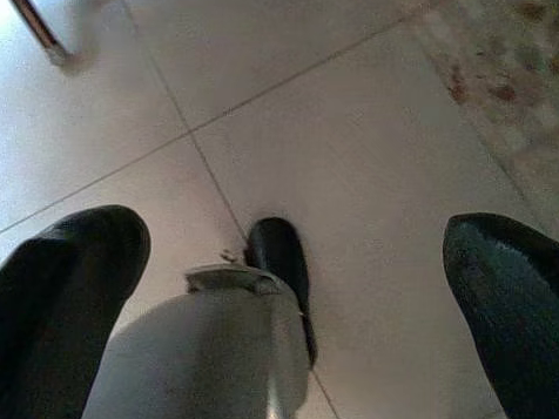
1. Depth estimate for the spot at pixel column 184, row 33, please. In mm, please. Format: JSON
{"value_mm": 612}
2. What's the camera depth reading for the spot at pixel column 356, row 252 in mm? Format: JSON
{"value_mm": 619}
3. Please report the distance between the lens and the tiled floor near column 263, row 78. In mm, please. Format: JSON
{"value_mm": 617}
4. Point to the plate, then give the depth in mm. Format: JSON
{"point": null, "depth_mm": null}
